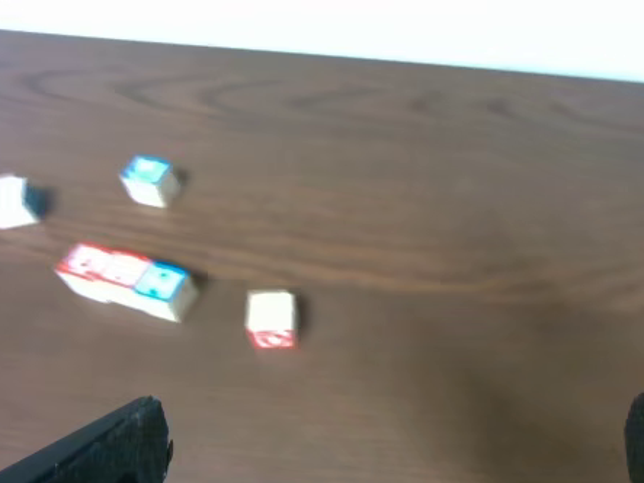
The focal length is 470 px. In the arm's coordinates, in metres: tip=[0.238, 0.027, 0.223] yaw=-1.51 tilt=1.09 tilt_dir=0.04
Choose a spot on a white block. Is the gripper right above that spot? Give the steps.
White block: at (5, 197)
Spot straight below the gripper: below the image
Error right in the image: about -0.314 m
Error up in the image: about 0.247 m
Image right, in the arm's axes = (cos(yaw), sin(yaw)) = (cos(-1.51), sin(-1.51)) = (0.061, -0.998)
Image up, in the arm's axes = (-sin(yaw), cos(yaw)) = (0.998, 0.061)
Move = error right * image right + error up * image up = -0.314 * (0.061, -0.998) + 0.247 * (0.998, 0.061) = (0.227, 0.328) m
New position = tip + move = (0.238, 0.027) + (0.227, 0.328) = (0.465, 0.355) m
Distance to move = sqrt(0.227^2 + 0.328^2) = 0.399 m
Lined up (within 0.02 m)? 0.399 >= 0.02, so no
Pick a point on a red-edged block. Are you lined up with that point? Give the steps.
Red-edged block: at (82, 266)
Spot straight below the gripper: below the image
Error right in the image: about -0.224 m
Error up in the image: about 0.180 m
Image right, in the arm's axes = (cos(yaw), sin(yaw)) = (cos(-1.51), sin(-1.51)) = (0.061, -0.998)
Image up, in the arm's axes = (-sin(yaw), cos(yaw)) = (0.998, 0.061)
Move = error right * image right + error up * image up = -0.224 * (0.061, -0.998) + 0.180 * (0.998, 0.061) = (0.166, 0.235) m
New position = tip + move = (0.238, 0.027) + (0.166, 0.235) = (0.404, 0.262) m
Distance to move = sqrt(0.166^2 + 0.235^2) = 0.288 m
Lined up (within 0.02 m)? 0.288 >= 0.02, so no
